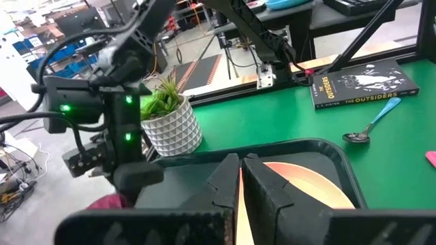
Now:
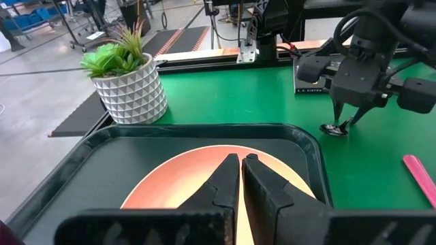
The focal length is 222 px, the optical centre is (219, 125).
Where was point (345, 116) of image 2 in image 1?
[364, 124]
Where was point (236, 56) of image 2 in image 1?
[255, 82]
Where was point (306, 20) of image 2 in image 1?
[315, 39]
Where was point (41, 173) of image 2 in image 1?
hidden
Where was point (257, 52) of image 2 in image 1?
[274, 76]
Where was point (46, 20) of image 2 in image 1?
[77, 72]
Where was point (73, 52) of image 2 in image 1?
hidden
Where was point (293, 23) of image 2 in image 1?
[302, 43]
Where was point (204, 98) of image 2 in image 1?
[233, 124]
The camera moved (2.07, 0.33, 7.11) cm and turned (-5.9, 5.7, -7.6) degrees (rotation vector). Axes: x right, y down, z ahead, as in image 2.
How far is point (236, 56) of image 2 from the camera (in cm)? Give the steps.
In image 1: (255, 82)
Lens distortion: small
With the camera's turn undone = (255, 82) rotated by (5.9, -5.7, 7.6) degrees = (240, 62)
Disparity in y = 62 - 56 = 6 px, too small to triangulate
Depth ≈ 75.1 cm
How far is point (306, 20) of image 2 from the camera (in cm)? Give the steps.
In image 1: (315, 39)
Lens distortion: small
With the camera's turn undone = (315, 39) rotated by (5.9, -5.7, 7.6) degrees = (305, 28)
Disparity in y = 28 - 20 = 8 px, too small to triangulate
Depth ≈ 107.3 cm
